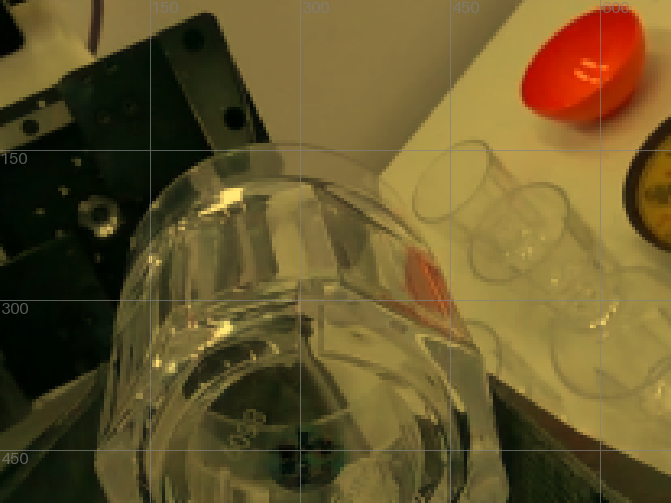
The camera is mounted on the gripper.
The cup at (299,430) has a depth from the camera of 11 centimetres.
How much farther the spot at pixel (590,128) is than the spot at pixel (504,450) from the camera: 55 centimetres.
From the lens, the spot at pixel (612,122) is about 64 centimetres away.
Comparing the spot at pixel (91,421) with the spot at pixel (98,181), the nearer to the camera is the spot at pixel (91,421).
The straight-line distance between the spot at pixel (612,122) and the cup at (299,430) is 59 centimetres.
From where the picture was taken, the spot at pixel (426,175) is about 65 centimetres away.
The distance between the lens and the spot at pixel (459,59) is 91 centimetres.
